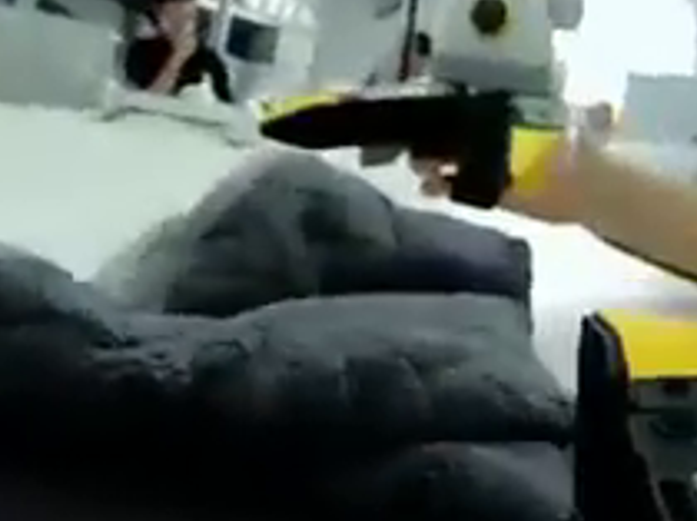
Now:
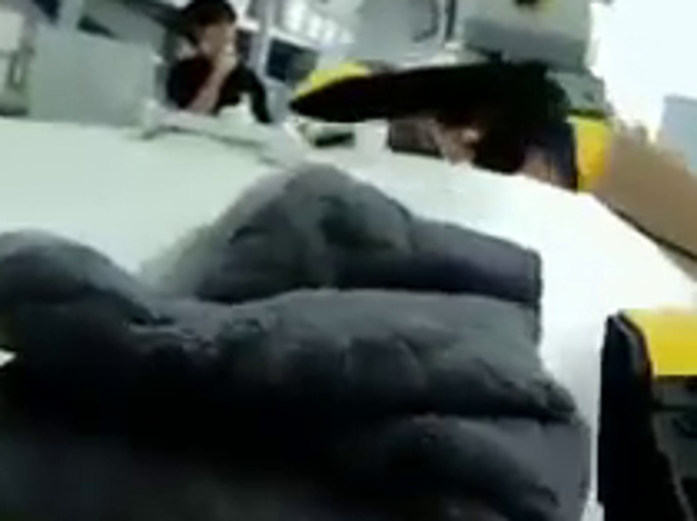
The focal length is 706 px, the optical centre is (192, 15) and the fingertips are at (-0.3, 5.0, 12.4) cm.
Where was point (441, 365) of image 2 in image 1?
[447, 385]
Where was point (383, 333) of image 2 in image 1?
[380, 350]
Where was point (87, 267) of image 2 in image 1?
[46, 282]
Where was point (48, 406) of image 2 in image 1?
[3, 443]
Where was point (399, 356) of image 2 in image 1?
[401, 377]
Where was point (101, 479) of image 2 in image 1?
out of view
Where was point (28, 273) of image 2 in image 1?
out of view
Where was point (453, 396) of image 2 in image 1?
[462, 420]
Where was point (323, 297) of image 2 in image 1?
[311, 307]
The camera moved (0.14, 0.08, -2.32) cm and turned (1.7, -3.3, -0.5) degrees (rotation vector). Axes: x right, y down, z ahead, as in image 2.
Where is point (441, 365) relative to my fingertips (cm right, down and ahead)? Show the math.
Match in image 1: (447, 385)
Lens distortion: too large to triangulate
Estimated depth ~ 14.1 cm
Right of the camera ~ 5.7 cm
Down from the camera ~ 8.1 cm
From the fingertips = (right, down, depth) - fingertips = (5.7, 8.1, 14.1) - (-0.3, 5.0, 12.4) = (6.0, 3.1, 1.7) cm
If I closed now, would that point be between the fingertips? no
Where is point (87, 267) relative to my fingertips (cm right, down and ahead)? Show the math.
Match in image 1: (46, 282)
Lens distortion: too large to triangulate
Estimated depth ~ 16.4 cm
Right of the camera ~ -2.6 cm
Down from the camera ~ 6.2 cm
From the fingertips = (right, down, depth) - fingertips = (-2.6, 6.2, 16.4) - (-0.3, 5.0, 12.4) = (-2.3, 1.2, 4.0) cm
If I closed now, would that point be between the fingertips? no
